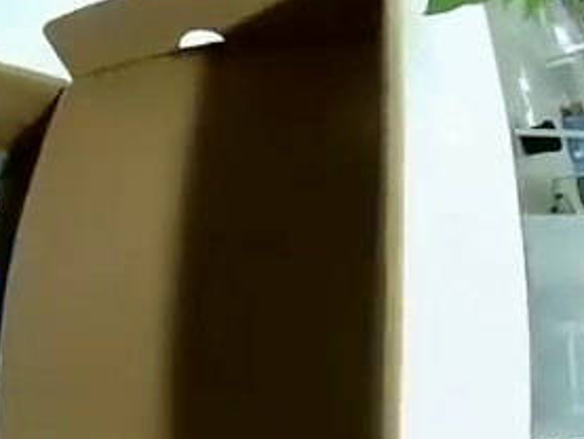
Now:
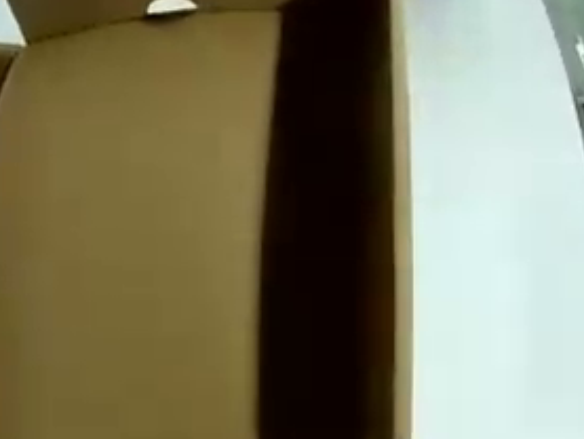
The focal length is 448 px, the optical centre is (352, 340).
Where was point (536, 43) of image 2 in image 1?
[483, 86]
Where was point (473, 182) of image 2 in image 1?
[416, 218]
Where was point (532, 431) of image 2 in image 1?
out of view
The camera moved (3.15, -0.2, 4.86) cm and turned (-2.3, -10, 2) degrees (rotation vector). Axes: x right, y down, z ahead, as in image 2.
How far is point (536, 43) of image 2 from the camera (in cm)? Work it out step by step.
In image 1: (483, 86)
Lens distortion: too large to triangulate
Depth by eye ≈ 62.2 cm
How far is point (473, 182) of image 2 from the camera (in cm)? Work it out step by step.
In image 1: (416, 218)
Lens distortion: too large to triangulate
Depth by eye ≈ 45.2 cm
